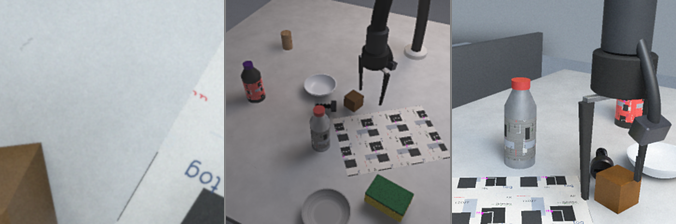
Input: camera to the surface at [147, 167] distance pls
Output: About 155 millimeters.
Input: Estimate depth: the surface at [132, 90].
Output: About 146 millimeters.
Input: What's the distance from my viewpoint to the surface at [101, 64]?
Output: About 144 millimeters.
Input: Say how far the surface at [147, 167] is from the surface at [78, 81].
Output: About 39 millimeters.
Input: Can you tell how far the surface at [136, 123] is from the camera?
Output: About 150 millimeters.
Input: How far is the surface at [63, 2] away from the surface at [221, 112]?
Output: About 63 millimeters.
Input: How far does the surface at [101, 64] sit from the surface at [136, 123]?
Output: About 23 millimeters.
